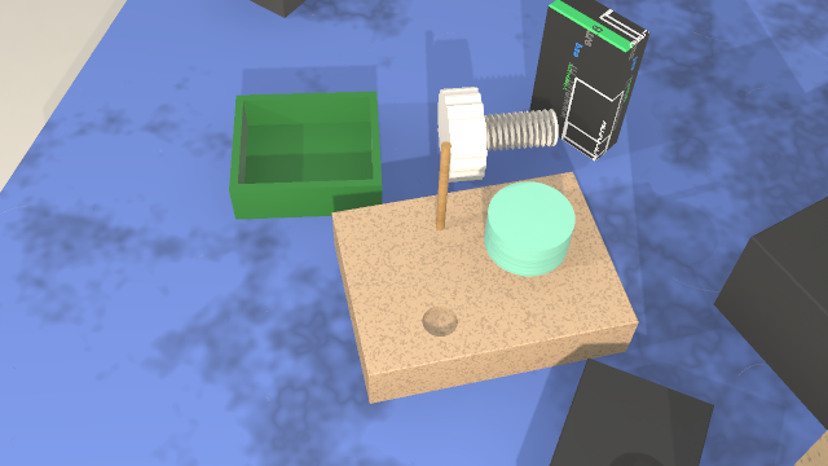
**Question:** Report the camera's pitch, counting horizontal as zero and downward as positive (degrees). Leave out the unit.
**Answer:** 54

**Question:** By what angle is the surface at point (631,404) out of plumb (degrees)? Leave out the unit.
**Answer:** 90

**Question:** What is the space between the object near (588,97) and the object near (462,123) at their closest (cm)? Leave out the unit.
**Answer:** 1.0

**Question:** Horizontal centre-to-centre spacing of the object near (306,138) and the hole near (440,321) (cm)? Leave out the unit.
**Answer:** 12.8

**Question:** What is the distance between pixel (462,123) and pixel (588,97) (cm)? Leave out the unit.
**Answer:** 7.0

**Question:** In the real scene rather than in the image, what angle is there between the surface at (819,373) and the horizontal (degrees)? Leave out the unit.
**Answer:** 90

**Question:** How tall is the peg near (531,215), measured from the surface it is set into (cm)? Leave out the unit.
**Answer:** 2.0

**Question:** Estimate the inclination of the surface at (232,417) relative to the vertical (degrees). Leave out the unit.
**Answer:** 90

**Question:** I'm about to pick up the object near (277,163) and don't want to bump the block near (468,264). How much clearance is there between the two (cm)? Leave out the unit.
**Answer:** 1.4

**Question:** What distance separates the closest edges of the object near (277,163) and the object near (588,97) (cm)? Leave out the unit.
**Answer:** 8.5

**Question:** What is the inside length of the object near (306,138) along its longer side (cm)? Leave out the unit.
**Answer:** 6.7

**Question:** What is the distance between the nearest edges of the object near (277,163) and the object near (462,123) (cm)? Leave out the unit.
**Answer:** 3.2

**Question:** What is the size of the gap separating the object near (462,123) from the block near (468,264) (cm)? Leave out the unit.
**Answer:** 1.3

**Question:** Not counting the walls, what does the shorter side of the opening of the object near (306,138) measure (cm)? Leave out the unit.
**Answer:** 5.7

